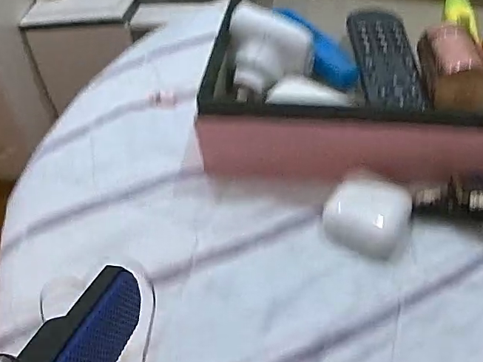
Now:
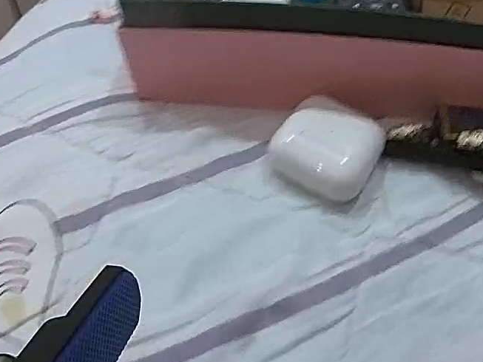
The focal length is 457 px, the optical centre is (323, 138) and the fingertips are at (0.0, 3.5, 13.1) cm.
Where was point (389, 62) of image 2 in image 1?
[414, 142]
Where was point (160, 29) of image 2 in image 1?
[227, 119]
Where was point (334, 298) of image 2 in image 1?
[381, 328]
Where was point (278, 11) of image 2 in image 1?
[327, 107]
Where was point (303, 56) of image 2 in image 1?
[345, 139]
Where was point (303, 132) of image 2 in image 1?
[348, 200]
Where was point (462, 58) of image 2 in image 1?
[470, 136]
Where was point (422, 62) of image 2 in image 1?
[439, 141]
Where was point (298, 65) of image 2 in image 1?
[341, 146]
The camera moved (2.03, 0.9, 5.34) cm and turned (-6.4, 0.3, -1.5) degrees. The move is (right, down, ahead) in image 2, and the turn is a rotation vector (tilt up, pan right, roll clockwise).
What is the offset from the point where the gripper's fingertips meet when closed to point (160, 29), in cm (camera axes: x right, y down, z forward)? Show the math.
Same point in image 1: (227, 119)
Lens distortion: too large to triangulate
Depth by eye ≈ 18.2 cm
Right of the camera ≈ -7.0 cm
Down from the camera ≈ -4.7 cm
From the fingertips = (right, down, depth) − fingertips = (-7.0, -4.7, 18.2) − (0.0, 3.5, 13.1) = (-7.0, -8.2, 5.1) cm
Is that point where the fingertips would close? no
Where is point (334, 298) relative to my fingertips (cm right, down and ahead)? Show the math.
Same point in image 1: (381, 328)
Lens distortion: too large to triangulate
Depth by eye ≈ 16.1 cm
Right of the camera ≈ 0.4 cm
Down from the camera ≈ 5.9 cm
From the fingertips = (right, down, depth) − fingertips = (0.4, 5.9, 16.1) − (0.0, 3.5, 13.1) = (0.4, 2.4, 3.0) cm
Is that point where the fingertips would close? no
